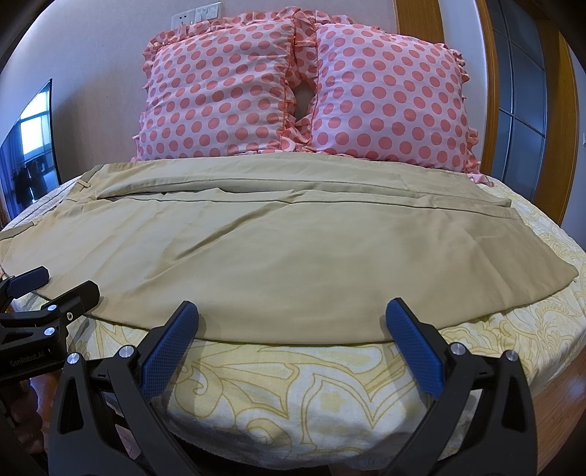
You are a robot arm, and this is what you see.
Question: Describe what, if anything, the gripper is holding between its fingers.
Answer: The gripper isn't holding anything between its fingers.

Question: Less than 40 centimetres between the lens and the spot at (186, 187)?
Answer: Yes

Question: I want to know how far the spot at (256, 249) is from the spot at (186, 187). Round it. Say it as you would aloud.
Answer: Nineteen centimetres

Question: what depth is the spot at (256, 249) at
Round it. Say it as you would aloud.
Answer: Seventeen centimetres

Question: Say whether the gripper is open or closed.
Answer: The gripper is open, with its two fingers spread wide apart.

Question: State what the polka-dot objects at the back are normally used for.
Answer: Resting the head on.

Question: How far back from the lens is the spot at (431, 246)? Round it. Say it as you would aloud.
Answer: Sixteen centimetres

